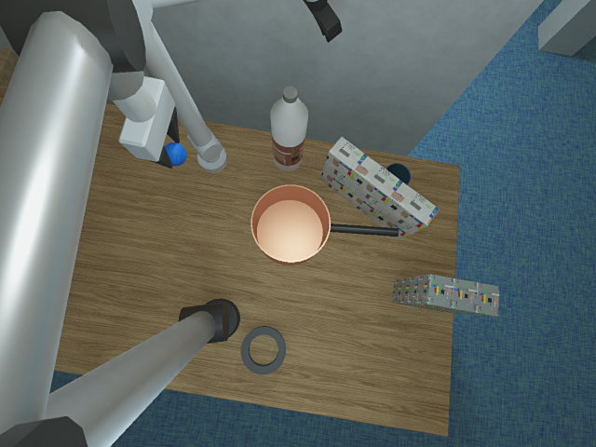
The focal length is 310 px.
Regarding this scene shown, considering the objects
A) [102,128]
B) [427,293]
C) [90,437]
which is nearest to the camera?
[90,437]

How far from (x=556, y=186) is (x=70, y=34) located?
210.7cm

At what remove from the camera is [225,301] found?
81.0 cm

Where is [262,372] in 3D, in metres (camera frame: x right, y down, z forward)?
(-0.090, 0.374, 0.784)

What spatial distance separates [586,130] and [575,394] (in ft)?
4.551

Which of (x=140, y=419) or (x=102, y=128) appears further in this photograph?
(x=140, y=419)

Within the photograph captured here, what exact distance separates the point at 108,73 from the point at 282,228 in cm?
64.5

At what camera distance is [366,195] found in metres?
0.810

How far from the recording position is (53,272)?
0.190 metres

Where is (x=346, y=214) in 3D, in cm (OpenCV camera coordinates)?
(14.3, -2.6, 91.6)

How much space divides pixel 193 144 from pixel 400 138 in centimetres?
94.9

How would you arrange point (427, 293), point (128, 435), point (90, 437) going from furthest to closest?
point (128, 435), point (427, 293), point (90, 437)

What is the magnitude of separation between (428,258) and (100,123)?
0.856 meters

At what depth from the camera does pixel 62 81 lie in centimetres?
23.1

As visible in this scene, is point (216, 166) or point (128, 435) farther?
point (128, 435)

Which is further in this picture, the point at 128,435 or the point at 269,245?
the point at 128,435

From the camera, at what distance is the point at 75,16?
10.14 inches

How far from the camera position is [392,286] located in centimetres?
87.4

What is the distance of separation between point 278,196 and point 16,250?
0.702m

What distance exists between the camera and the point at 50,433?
0.526ft

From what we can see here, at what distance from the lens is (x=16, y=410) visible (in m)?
0.157

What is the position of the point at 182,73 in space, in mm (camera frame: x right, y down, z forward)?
(-444, -580, 1207)

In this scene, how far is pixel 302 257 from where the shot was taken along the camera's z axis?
2.876 ft
